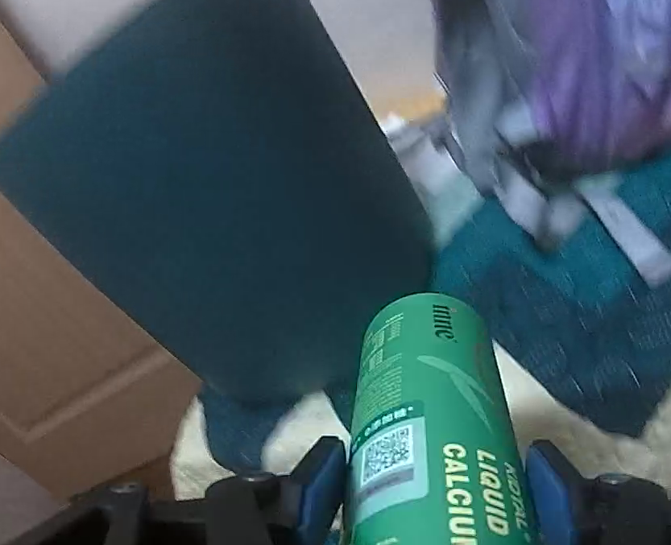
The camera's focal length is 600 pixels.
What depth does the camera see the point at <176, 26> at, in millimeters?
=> 281
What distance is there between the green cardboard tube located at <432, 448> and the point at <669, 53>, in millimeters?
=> 353
